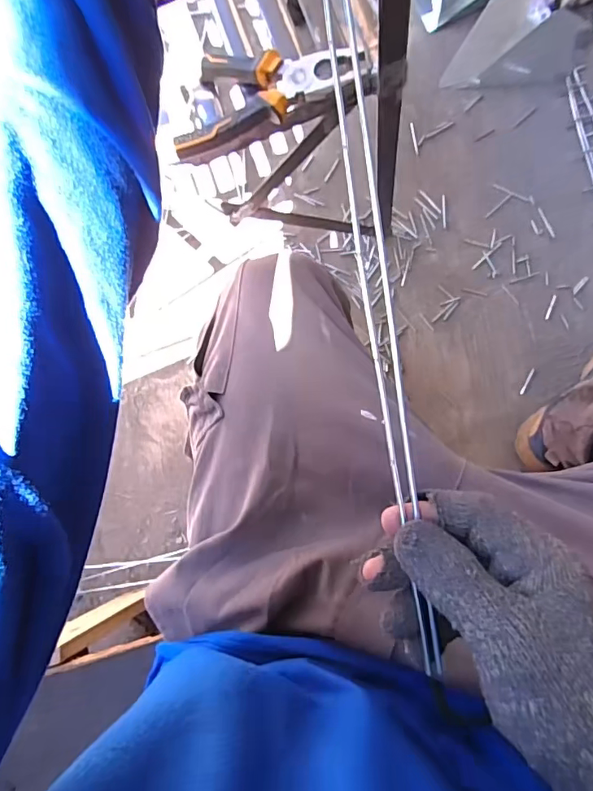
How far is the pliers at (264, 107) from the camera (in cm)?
40.9
